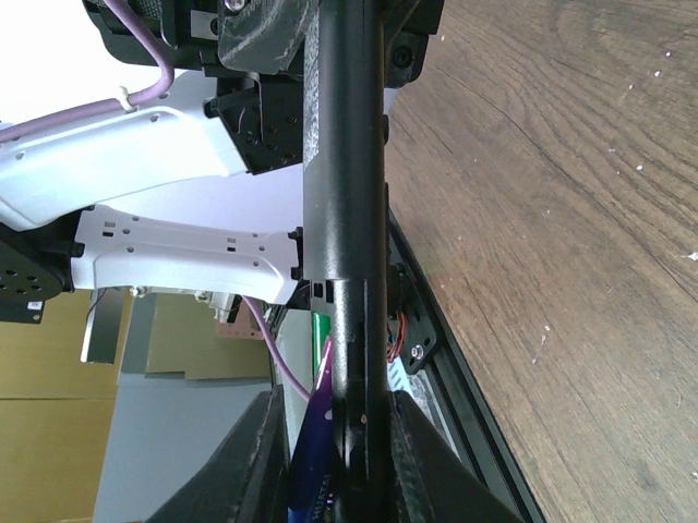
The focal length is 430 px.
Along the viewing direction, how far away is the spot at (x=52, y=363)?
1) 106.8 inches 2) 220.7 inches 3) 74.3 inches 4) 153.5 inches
1) 106.8 inches

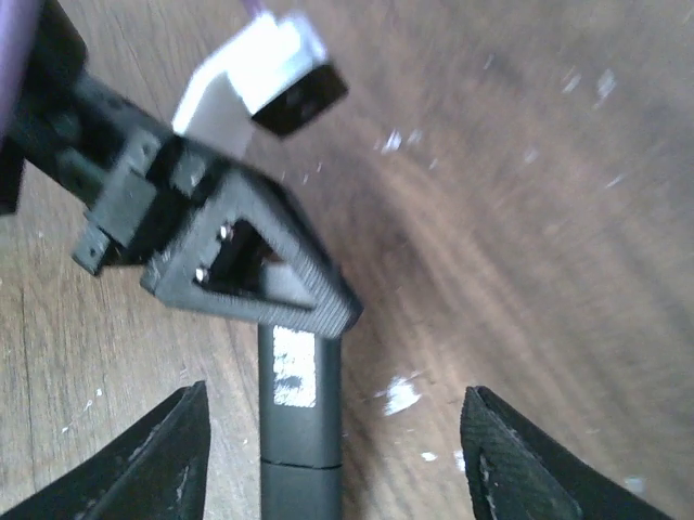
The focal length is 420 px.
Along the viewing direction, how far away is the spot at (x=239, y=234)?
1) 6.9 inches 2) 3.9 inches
1) 6.9 inches

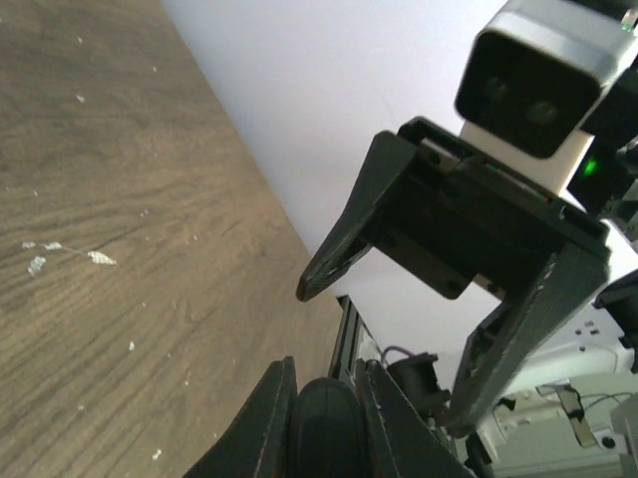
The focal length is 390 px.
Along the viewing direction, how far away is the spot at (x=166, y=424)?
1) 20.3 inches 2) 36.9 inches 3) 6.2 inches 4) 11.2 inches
4) 11.2 inches

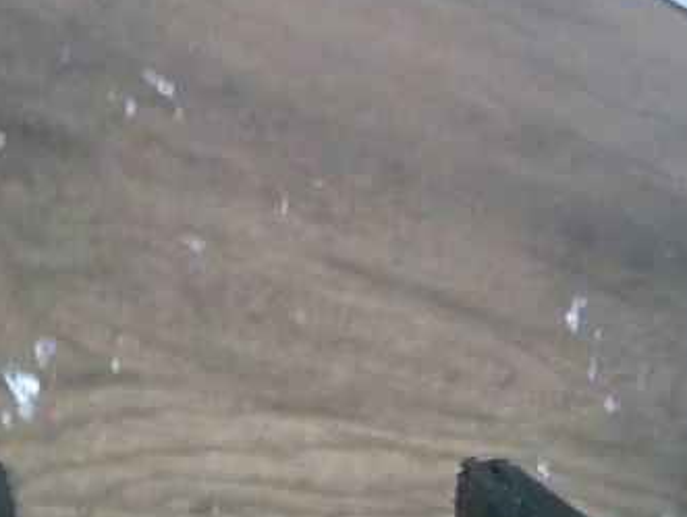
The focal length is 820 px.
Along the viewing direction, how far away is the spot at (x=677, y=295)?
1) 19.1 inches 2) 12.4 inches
1) 19.1 inches

